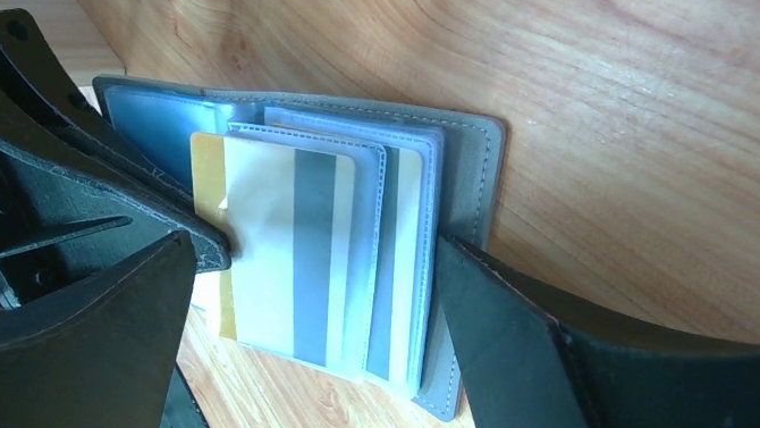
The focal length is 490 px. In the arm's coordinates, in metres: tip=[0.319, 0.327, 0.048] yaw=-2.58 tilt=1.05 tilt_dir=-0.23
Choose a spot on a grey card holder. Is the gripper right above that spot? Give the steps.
Grey card holder: at (149, 110)
Spot straight below the gripper: (316, 240)
Offset right in the image: about -0.065 m
Offset up in the image: about 0.038 m
Image right, in the arm's axes = (cos(yaw), sin(yaw)) = (cos(-2.58), sin(-2.58)) = (-0.846, -0.533)
Image up, in the arm's axes = (-sin(yaw), cos(yaw)) = (0.533, -0.846)
Move = offset right * image right + offset up * image up = -0.065 * (-0.846, -0.533) + 0.038 * (0.533, -0.846) = (0.075, 0.002) m
Goal = tip + move = (0.319, 0.327) + (0.075, 0.002) = (0.394, 0.329) m
Length of the move = sqrt(0.075^2 + 0.002^2) = 0.075 m
Lined up (within 0.02 m)? 0.075 >= 0.02, so no
